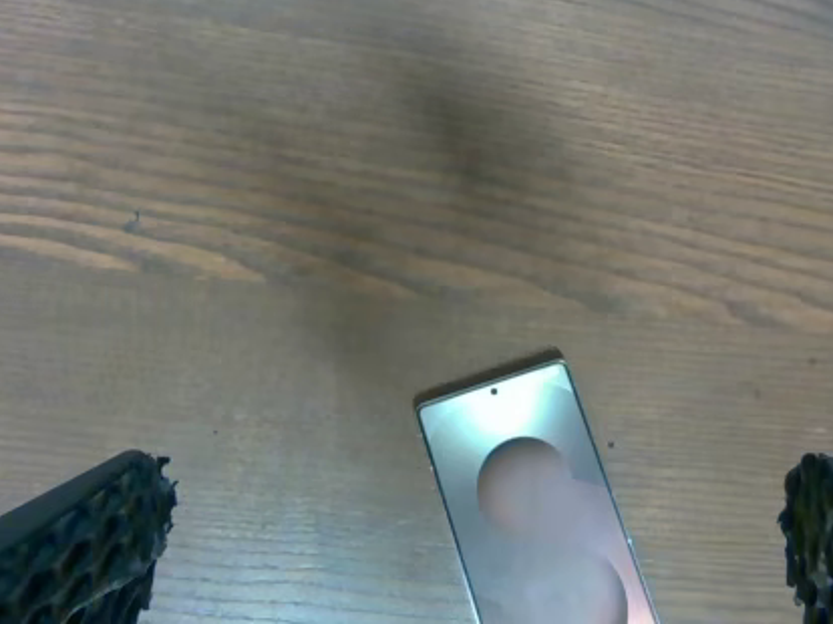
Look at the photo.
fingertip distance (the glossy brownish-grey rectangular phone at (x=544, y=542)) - 22 centimeters
